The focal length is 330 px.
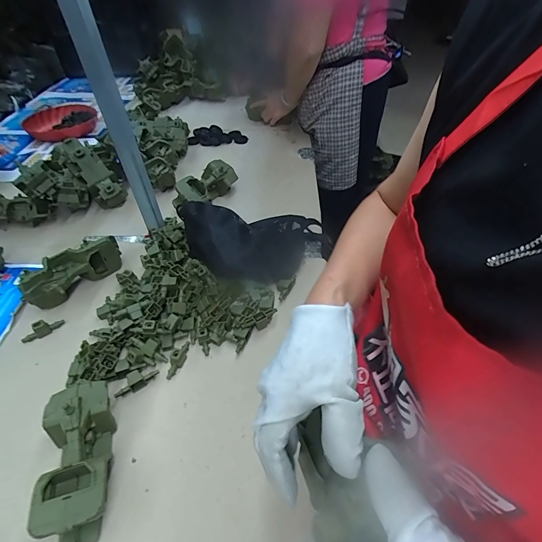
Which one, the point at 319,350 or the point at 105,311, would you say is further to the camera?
the point at 105,311

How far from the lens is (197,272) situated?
0.607m

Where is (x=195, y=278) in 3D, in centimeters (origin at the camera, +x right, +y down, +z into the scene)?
(-13.8, 1.4, 60.4)

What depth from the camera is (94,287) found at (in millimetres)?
671

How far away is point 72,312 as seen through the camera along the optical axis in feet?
2.037

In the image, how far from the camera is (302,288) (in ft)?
2.106

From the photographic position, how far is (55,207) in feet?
2.638

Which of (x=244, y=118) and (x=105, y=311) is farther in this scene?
(x=244, y=118)

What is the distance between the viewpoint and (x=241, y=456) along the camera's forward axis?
45.1cm

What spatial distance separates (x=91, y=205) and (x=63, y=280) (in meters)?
0.310

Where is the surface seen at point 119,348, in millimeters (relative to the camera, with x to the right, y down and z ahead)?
(-249, 127, 545)

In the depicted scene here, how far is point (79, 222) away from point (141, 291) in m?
0.331

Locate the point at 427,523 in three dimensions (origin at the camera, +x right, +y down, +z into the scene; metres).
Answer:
(0.086, 0.140, 0.183)

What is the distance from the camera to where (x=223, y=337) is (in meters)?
0.560

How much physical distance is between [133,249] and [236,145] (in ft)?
1.737

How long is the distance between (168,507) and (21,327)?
1.347 feet

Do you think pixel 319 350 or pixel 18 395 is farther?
pixel 18 395

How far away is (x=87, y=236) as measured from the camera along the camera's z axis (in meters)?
0.777

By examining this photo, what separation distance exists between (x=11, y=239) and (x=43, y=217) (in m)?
0.084

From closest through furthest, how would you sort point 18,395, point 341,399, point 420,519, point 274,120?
1. point 420,519
2. point 341,399
3. point 18,395
4. point 274,120

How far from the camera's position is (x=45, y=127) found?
1172 mm

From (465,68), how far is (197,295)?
0.484m

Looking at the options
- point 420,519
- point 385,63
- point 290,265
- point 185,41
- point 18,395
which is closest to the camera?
point 420,519
